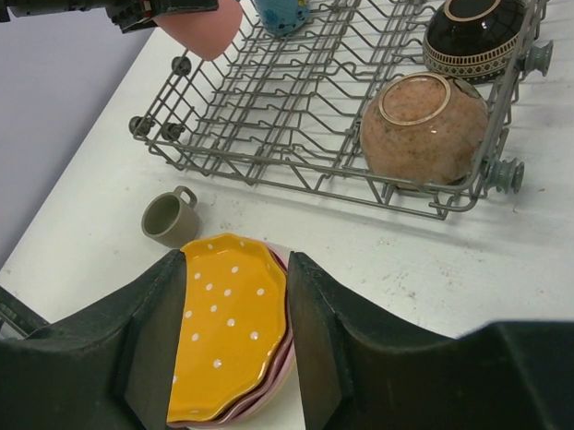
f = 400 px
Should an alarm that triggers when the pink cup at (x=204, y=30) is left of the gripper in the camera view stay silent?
no
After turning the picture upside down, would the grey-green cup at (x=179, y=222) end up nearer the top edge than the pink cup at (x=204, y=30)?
yes
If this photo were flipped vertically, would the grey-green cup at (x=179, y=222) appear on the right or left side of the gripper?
left
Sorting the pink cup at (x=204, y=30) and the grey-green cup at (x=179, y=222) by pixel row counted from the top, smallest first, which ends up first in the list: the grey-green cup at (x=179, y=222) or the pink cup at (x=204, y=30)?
the pink cup
